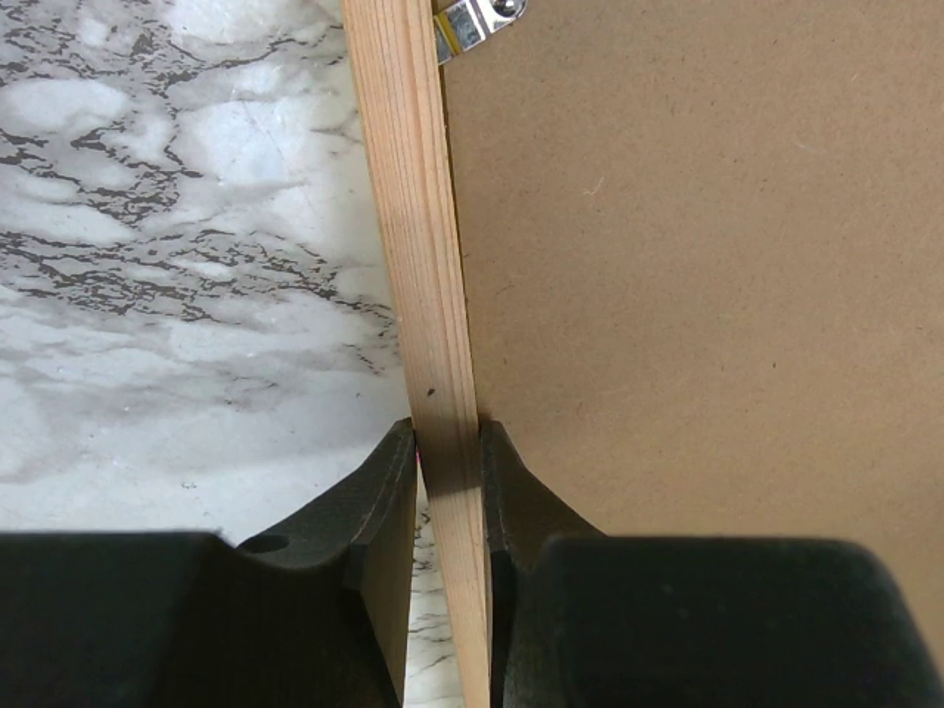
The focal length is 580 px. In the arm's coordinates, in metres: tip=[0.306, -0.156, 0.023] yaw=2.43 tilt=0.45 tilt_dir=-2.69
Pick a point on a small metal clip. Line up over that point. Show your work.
Small metal clip: at (466, 22)
Going straight down, the gripper lands at: (446, 418)
Gap right in the image: about 0.006 m
Gap up in the image: about 0.092 m
Image right, in the arm's axes = (cos(yaw), sin(yaw)) = (cos(2.43), sin(2.43)) = (-0.757, 0.653)
Image up, in the arm's axes = (-sin(yaw), cos(yaw)) = (-0.653, -0.757)
Move = gap right * image right + gap up * image up = 0.006 * (-0.757, 0.653) + 0.092 * (-0.653, -0.757) = (-0.065, -0.066) m
Goal = tip + move = (0.306, -0.156) + (-0.065, -0.066) = (0.241, -0.222) m
Distance to move = sqrt((-0.065)^2 + (-0.066)^2) = 0.093 m
Lined up already (within 0.02 m)? 0.093 >= 0.02, so no
